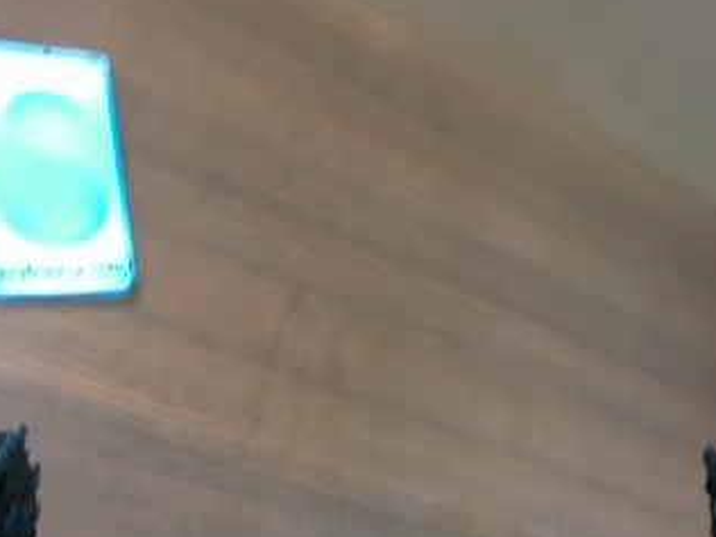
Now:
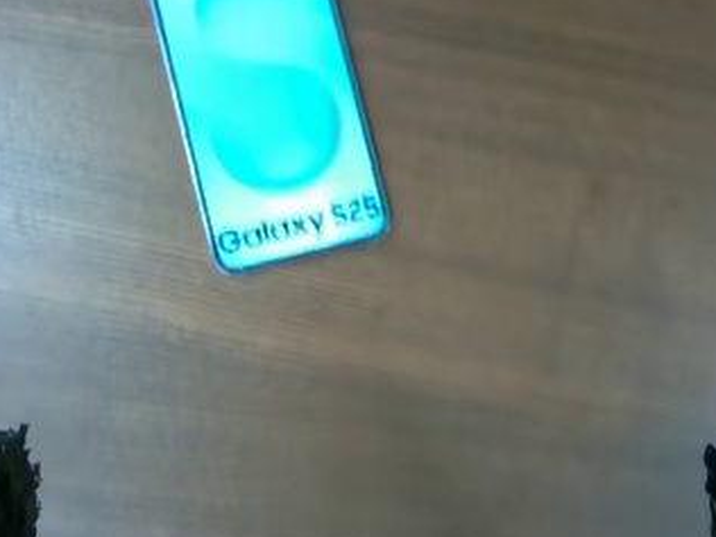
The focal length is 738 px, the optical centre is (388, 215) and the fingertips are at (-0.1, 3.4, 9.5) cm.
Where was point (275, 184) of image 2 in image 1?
[45, 241]
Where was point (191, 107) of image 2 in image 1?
out of view
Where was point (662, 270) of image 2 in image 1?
[344, 366]
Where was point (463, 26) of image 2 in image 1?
[204, 174]
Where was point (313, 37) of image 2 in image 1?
[96, 152]
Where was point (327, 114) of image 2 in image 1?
[97, 203]
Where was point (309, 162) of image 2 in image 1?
[76, 231]
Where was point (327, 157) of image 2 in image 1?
[92, 231]
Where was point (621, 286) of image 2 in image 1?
[314, 372]
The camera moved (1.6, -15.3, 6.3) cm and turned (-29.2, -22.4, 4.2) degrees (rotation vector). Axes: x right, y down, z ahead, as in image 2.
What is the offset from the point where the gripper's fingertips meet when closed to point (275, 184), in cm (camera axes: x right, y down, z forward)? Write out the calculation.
In image 1: (45, 241)
Lens distortion: small
Without the rotation = (45, 241) rotated by (29.2, 22.4, -4.2) degrees = (331, -134)
Shift in y = -134 - 184 = -318 px
Pixels from centre = -134 - 215 = -349 px
Depth = (focal length * move down - pixels from centre * move ahead) / shift = (738 * (-15.3) - (-349) * 6.3) / (-318) = (-11291.4 - (-2198.7)) / (-318) = -9092.7 / (-318) = 28.6 cm
Right of the camera = (x - centre x) * depth / focal length = (275 - 388) * 28.6 / 738 = -4.4 cm
Down from the camera = (y - centre y) * depth / focal length = (184 - 215) * 28.6 / 738 = -1.2 cm
Offset = (right, down, depth) - fingertips = (-4.4, -1.2, 28.6) - (-0.1, 3.4, 9.5) = (-4.3, -4.6, 19.1) cm
Between the fingers? no
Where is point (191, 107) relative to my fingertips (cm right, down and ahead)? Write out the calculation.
In image 1: out of view, so can't triangulate
Depth ≈ 28.5 cm
Right of the camera = (x - centre x) * depth / focal length = (191 - 388) * 28.5 / 738 = -7.6 cm
Down from the camera = (y - centre y) * depth / focal length = (107 - 215) * 28.5 / 738 = -4.2 cm
Offset = (right, down, depth) - fingertips = (-7.6, -4.2, 28.5) - (-0.1, 3.4, 9.5) = (-7.5, -7.6, 19.0) cm
Between the fingers? no
